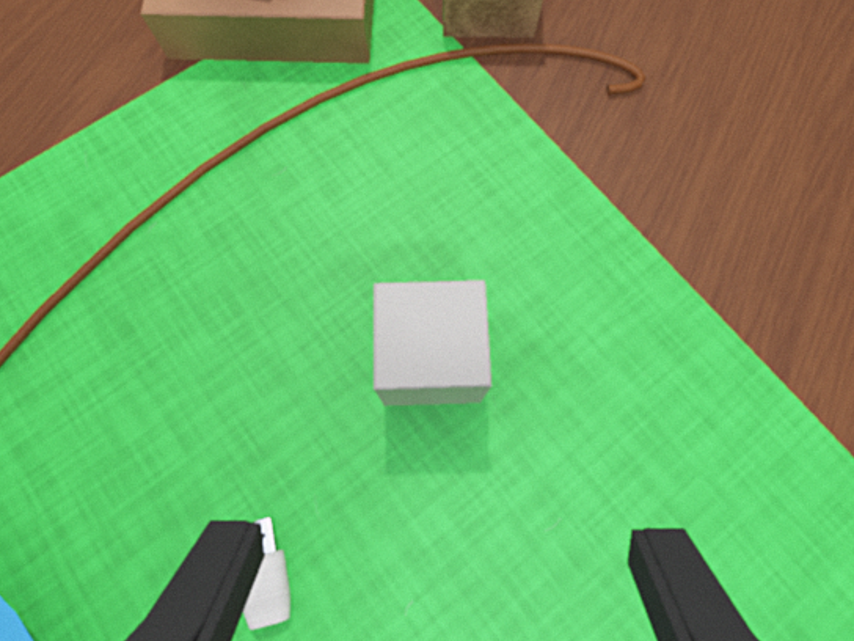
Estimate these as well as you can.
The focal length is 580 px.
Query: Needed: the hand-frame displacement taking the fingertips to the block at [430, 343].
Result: Move 0.5 cm left, 1.6 cm up and 7.2 cm forward.
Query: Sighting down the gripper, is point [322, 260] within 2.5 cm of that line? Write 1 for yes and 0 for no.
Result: 0
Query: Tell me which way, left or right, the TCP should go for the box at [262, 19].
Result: From what I can see, left.
